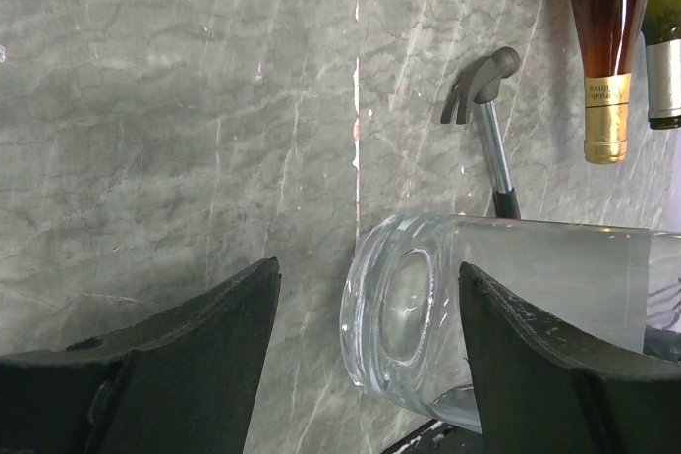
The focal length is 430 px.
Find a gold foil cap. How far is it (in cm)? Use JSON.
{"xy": [605, 89], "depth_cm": 28.7}
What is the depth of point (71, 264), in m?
0.131
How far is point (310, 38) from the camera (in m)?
0.177
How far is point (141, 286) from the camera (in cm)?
14.6
